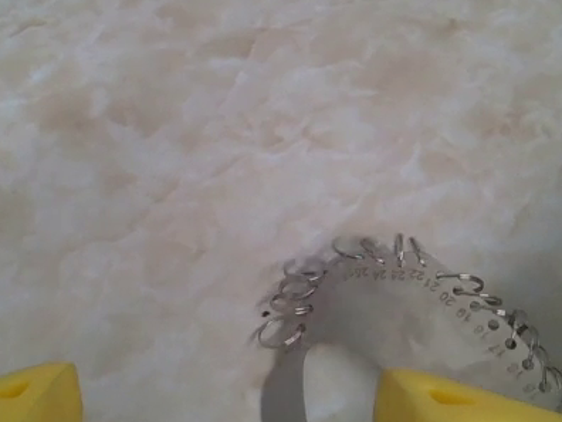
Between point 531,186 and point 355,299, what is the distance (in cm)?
12.4

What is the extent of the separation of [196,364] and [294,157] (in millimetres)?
134

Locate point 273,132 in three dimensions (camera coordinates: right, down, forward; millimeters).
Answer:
(-5, -49, 348)

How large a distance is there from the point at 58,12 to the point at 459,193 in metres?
0.319

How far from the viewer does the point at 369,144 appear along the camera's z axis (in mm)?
342

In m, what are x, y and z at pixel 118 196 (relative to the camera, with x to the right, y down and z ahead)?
(-0.097, -0.009, 0.328)

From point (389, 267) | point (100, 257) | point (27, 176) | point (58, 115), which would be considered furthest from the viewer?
point (58, 115)

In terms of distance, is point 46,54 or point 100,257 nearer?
point 100,257

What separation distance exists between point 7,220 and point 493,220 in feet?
0.914

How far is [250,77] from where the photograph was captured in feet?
1.219

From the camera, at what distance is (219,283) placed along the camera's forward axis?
0.300 m

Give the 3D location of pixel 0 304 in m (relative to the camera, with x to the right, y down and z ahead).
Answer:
(-0.154, 0.052, 0.295)

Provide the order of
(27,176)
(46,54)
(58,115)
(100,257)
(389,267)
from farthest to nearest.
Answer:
(46,54)
(58,115)
(27,176)
(100,257)
(389,267)

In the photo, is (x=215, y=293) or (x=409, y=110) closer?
(x=215, y=293)

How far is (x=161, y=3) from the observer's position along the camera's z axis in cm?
41.2

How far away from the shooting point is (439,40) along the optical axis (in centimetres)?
38.3

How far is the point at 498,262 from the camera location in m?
0.303

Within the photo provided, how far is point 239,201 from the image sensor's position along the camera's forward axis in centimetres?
32.5

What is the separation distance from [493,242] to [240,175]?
0.471 feet

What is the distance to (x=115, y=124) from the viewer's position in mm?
355

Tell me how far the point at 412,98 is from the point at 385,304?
14.4 centimetres

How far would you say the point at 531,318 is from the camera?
0.288 meters

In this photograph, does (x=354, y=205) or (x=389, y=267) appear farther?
(x=354, y=205)
